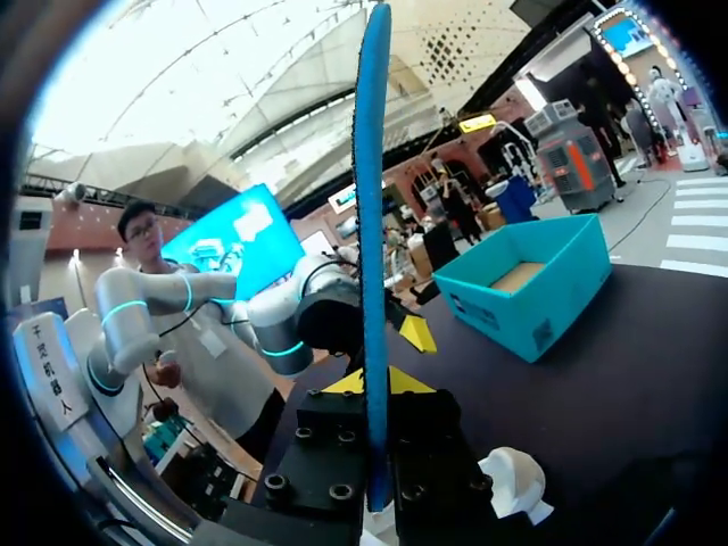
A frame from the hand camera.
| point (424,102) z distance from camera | 5.36 meters. |
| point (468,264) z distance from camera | 0.67 meters. |
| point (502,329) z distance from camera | 0.39 meters. |
